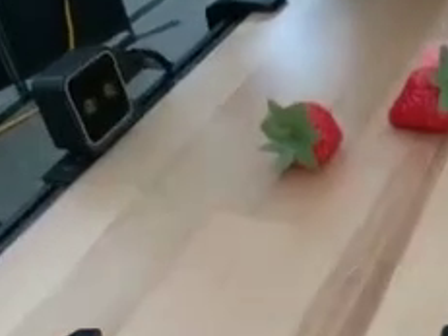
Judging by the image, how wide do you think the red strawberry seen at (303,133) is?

about 3.7 centimetres

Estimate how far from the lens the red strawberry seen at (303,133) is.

about 29.5 centimetres

